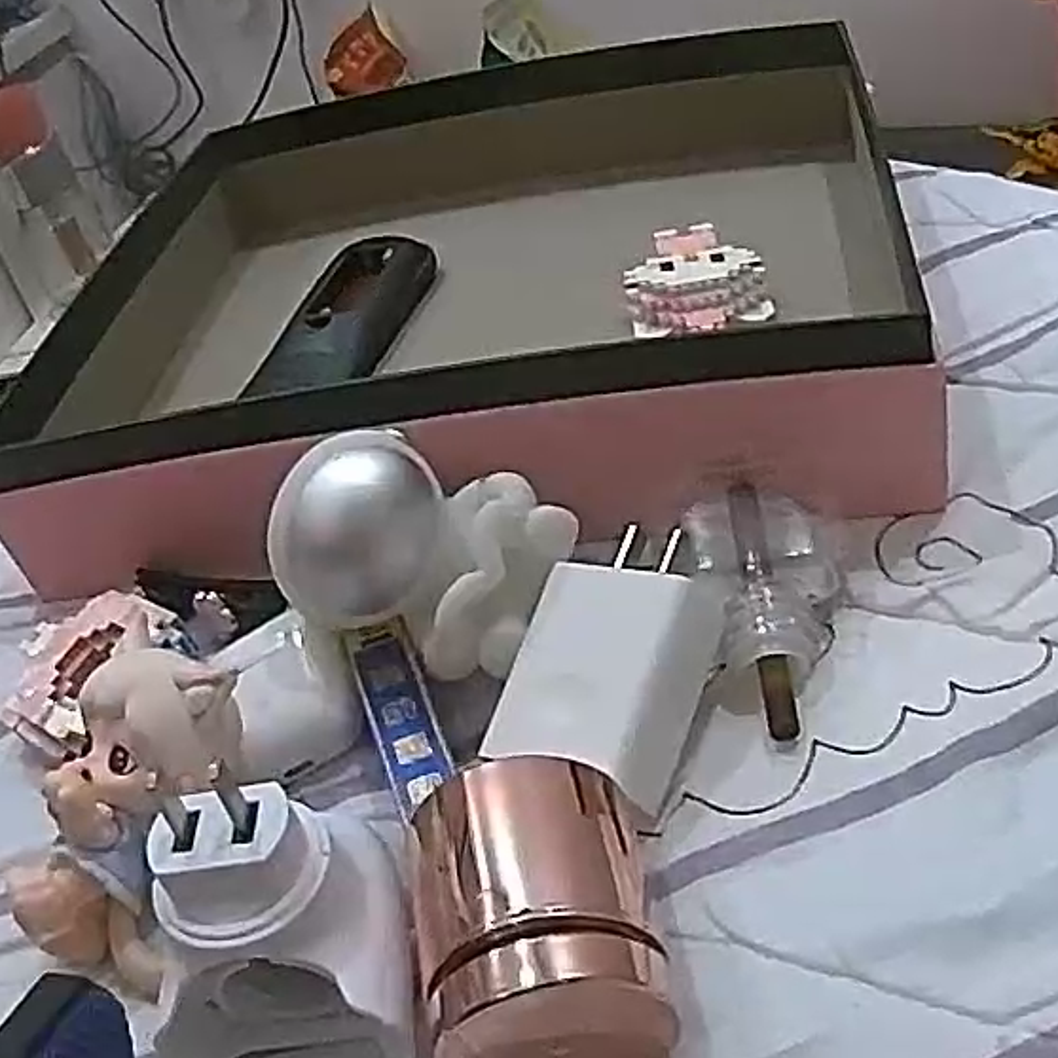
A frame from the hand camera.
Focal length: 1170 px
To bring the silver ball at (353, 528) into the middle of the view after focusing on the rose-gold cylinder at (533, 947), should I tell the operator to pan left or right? left
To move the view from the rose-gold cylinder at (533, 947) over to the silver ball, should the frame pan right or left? left
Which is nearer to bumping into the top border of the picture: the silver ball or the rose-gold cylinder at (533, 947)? the silver ball
